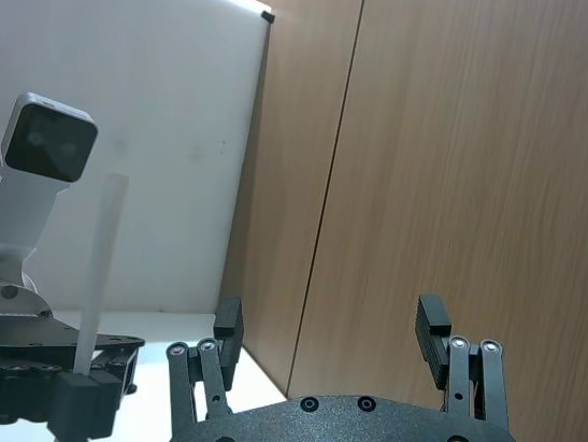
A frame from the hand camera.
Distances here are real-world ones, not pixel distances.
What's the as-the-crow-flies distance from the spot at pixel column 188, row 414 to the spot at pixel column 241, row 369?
Best guess: 60.7 centimeters.

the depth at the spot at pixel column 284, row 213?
Looks like 70.8 centimeters.

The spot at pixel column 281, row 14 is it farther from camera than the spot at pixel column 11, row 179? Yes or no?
yes

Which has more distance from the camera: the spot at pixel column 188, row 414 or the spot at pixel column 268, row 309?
Probably the spot at pixel column 268, row 309.

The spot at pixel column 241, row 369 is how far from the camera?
I'd say 70.3 centimeters.

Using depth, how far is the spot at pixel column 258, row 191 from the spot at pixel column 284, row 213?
The distance is about 11.9 centimeters.

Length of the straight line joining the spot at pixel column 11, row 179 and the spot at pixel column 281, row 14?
~67.7 centimeters

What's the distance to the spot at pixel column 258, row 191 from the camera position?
Roughly 80.6 centimeters.

